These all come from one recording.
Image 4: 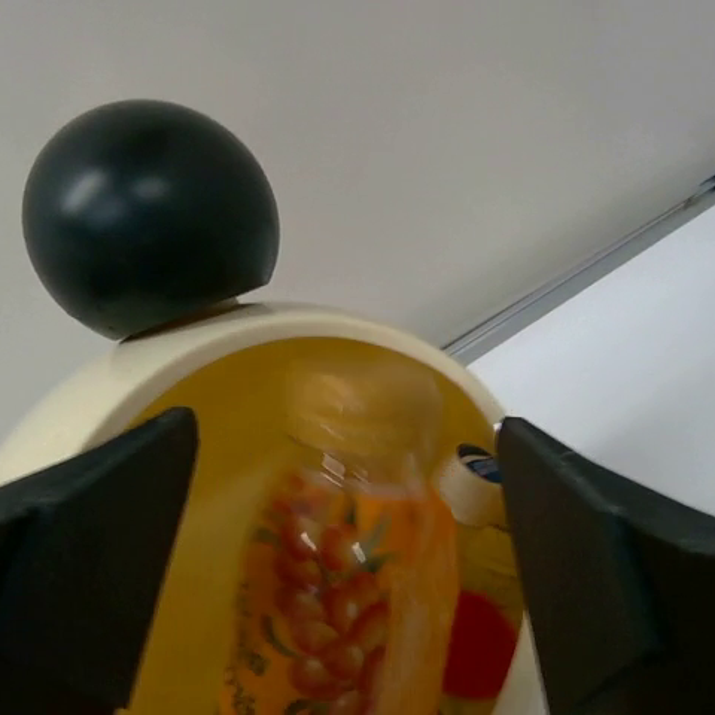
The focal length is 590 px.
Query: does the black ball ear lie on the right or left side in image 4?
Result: left
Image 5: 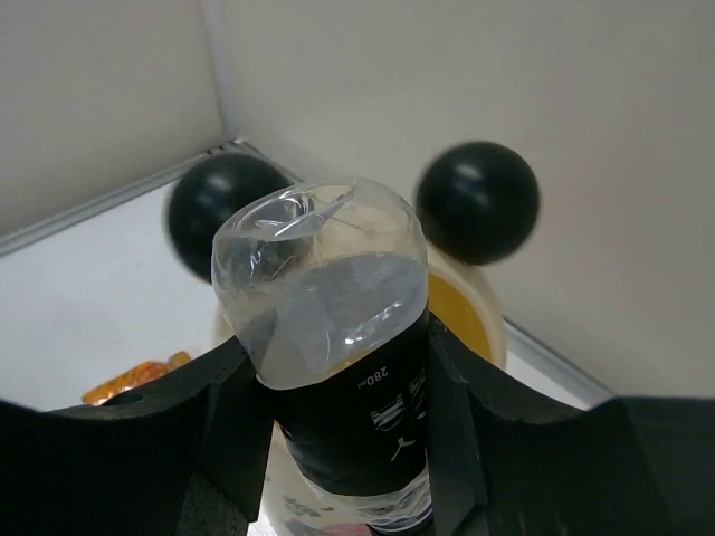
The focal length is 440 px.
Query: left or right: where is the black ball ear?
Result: right
